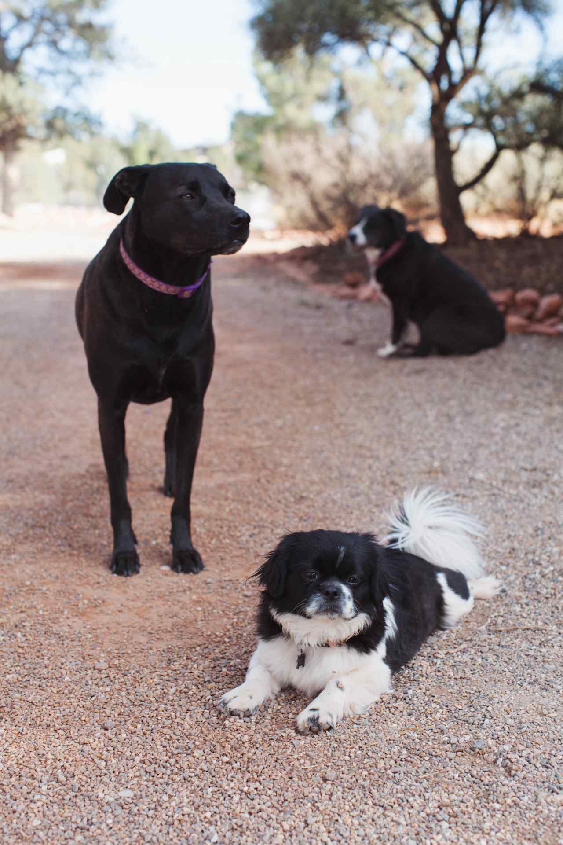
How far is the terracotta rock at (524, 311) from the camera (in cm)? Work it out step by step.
Edge pixels: (508, 310), (537, 310)
Physical size ≈ 33.1 cm
Apparent size = 537 − 508 = 29 px
Focal length ≈ 860 px
Depth = focal length × physical size ÷ apparent size = 860 × 33.1 ÷ 29 = 981.6 cm
